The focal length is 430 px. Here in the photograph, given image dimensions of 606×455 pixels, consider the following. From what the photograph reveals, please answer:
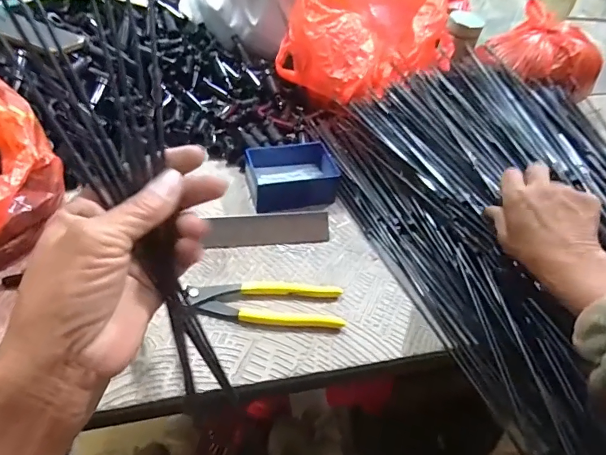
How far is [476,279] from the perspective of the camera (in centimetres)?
46.1

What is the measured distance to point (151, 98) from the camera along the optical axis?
2.051 feet

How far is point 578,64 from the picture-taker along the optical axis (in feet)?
2.387

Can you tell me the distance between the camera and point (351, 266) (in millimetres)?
500

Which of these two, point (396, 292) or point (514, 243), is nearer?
point (514, 243)

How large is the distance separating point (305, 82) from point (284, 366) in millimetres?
446

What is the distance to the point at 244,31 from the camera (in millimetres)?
758

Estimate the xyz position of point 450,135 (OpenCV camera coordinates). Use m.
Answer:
(0.188, -0.117, 0.550)

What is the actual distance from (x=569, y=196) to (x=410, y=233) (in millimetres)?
179

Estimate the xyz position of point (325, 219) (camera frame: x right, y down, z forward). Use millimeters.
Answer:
(27, -10, 522)

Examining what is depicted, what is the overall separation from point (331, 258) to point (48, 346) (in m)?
0.362

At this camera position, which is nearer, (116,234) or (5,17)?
(116,234)

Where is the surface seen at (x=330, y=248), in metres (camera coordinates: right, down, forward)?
(0.033, 0.026, 0.515)

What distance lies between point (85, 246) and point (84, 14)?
2.248 feet

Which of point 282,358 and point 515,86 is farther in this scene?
point 515,86

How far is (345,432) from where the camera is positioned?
42.95 inches

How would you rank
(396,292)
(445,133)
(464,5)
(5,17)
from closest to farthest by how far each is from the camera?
(396,292)
(445,133)
(5,17)
(464,5)

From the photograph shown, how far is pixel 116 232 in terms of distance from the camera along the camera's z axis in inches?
7.51

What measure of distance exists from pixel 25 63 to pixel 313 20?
0.398m

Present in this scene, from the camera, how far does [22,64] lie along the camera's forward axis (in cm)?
55.6

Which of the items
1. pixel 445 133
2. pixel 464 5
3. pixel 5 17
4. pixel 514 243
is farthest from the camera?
pixel 464 5

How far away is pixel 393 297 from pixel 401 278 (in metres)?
0.031

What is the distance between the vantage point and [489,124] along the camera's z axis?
1.797ft
